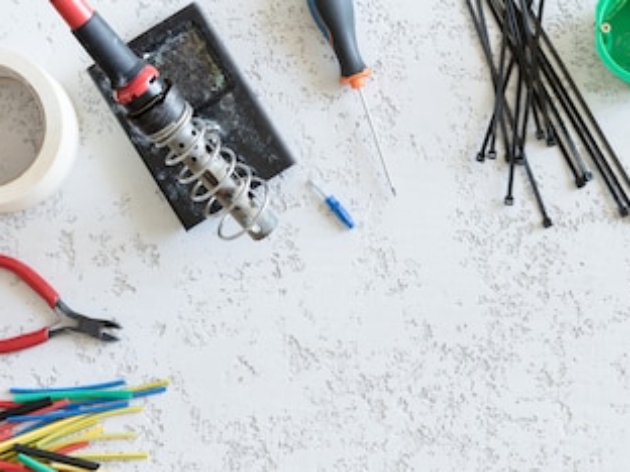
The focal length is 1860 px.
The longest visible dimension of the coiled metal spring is 88 millimetres.
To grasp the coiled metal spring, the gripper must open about 36 millimetres.
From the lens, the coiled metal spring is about 1103 millimetres away.
